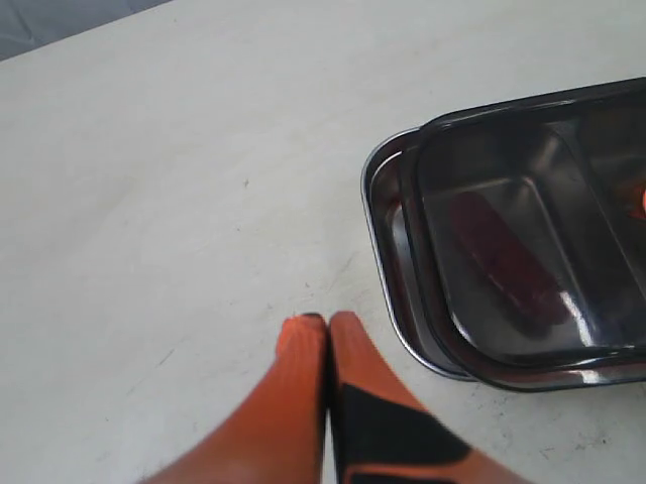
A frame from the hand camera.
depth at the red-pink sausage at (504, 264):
30 centimeters
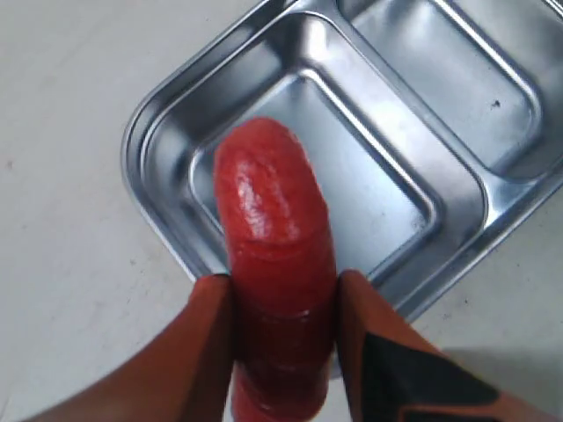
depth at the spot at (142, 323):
24 centimeters
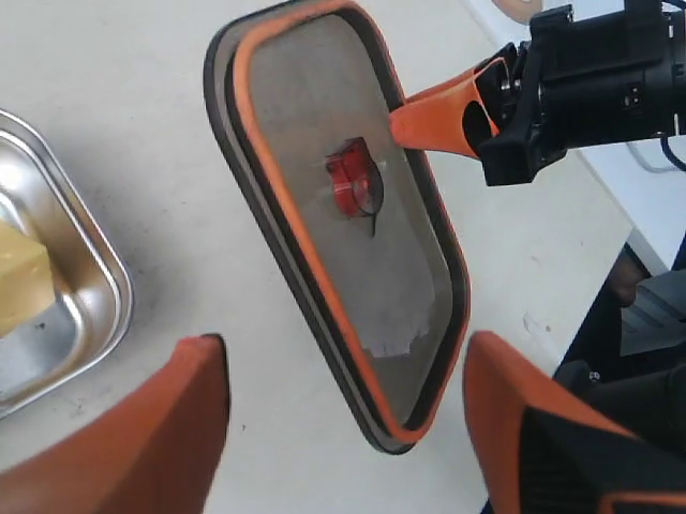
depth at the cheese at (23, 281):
26 centimeters
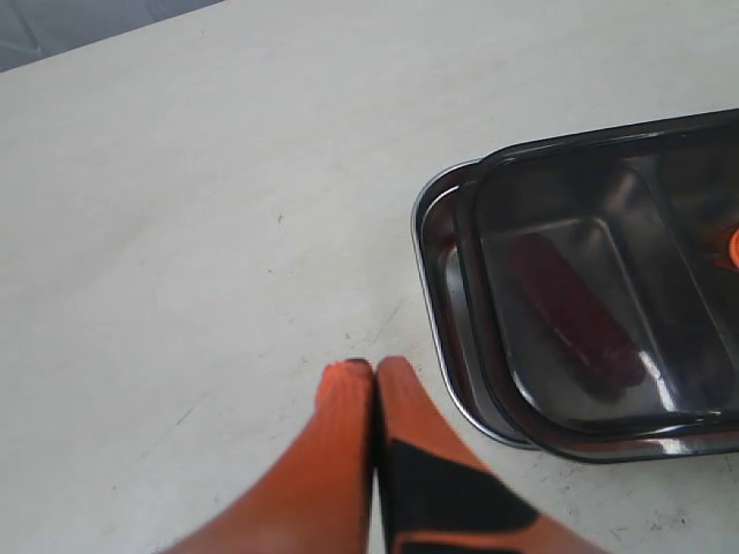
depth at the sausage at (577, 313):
31 centimeters
